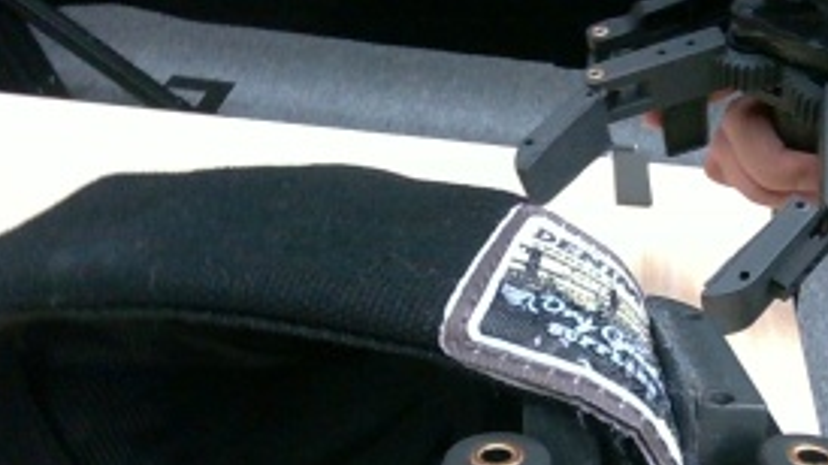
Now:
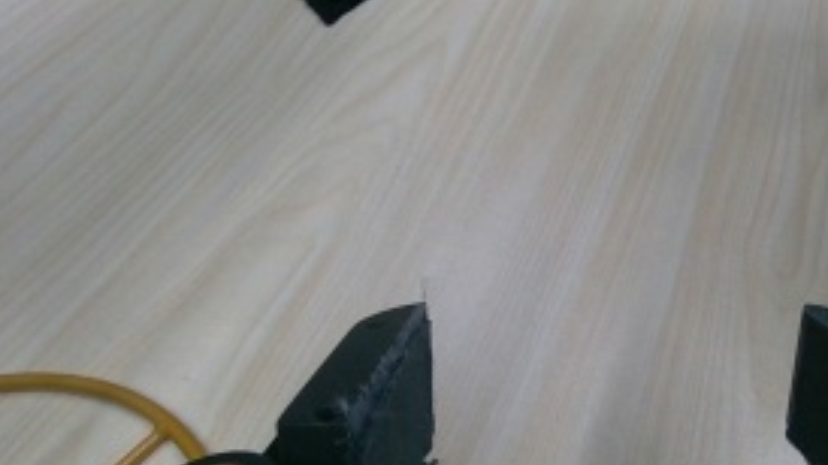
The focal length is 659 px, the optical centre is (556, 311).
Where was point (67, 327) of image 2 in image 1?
out of view
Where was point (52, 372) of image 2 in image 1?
out of view
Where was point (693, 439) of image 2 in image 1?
out of view
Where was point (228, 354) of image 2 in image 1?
out of view
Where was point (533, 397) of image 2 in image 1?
out of view
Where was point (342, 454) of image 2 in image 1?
on the gripper
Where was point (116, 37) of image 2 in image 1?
out of view
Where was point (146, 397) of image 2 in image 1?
out of view
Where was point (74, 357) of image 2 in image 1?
out of view
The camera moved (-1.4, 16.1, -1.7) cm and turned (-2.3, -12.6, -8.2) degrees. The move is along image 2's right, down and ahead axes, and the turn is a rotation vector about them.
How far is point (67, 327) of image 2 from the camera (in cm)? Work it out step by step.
Same point in image 1: out of view, so can't triangulate
Depth ≈ 21.0 cm
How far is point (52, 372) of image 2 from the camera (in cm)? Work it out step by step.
Same point in image 1: out of view, so can't triangulate
Depth ≈ 20.0 cm
